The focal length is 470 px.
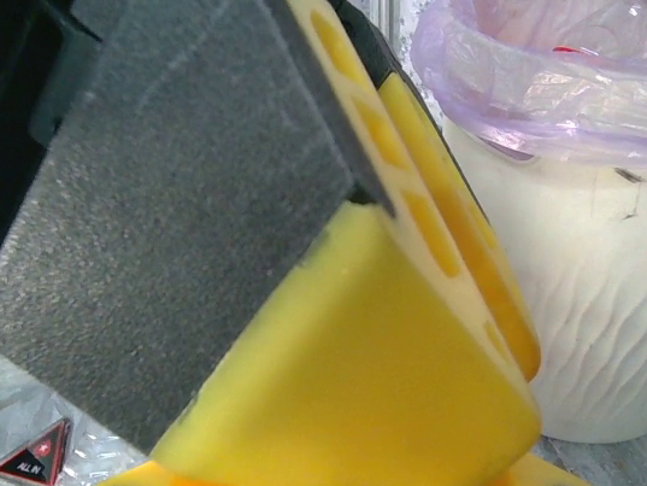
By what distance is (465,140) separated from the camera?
0.263m

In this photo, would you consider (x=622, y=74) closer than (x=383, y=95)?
No

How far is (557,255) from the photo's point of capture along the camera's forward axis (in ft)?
0.836

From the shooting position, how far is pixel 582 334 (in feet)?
0.923

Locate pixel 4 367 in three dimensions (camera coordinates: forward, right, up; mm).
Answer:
(482, -329, -128)

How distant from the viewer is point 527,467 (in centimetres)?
6.5

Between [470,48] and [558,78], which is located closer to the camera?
[558,78]

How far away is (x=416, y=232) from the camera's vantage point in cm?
4.8

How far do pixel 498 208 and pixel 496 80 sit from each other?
0.246ft

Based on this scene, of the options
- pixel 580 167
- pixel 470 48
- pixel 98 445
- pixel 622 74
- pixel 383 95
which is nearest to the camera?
pixel 383 95

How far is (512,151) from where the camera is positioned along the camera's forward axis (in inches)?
9.16

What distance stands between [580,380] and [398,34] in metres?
0.690

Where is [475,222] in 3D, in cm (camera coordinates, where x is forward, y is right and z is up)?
(9.0, 2.9, 0.4)

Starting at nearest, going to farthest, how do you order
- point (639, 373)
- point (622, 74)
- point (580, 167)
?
point (622, 74) → point (580, 167) → point (639, 373)

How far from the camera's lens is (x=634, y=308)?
253mm

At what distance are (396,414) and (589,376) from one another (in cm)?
31.5

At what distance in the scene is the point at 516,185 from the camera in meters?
0.247

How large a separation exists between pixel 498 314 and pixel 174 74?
0.067 meters

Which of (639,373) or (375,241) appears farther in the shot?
(639,373)

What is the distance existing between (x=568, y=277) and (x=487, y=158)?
8.2 centimetres

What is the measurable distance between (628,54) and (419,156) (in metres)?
0.409

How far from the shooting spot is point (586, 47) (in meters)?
0.394

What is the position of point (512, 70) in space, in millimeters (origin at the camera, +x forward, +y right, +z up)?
(216, 87, 79)
